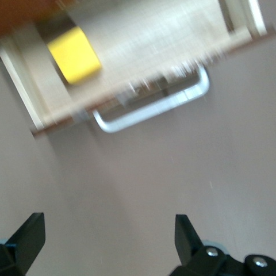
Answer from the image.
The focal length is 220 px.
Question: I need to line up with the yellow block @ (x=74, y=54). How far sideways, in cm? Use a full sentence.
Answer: I need to move sideways to line up with the yellow block @ (x=74, y=54), and the move is 5.5 centimeters left.

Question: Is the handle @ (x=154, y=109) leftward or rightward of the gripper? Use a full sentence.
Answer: Relative to my fingers, the handle @ (x=154, y=109) is on my right.

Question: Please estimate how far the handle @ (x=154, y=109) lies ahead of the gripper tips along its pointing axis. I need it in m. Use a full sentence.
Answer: The forward distance from the fingertips along the approach axis to the handle @ (x=154, y=109) is 0.156 meters.

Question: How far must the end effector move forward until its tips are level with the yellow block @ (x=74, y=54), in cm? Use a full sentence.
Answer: To be level with the yellow block @ (x=74, y=54), the gripper must still advance 14.1 centimeters.

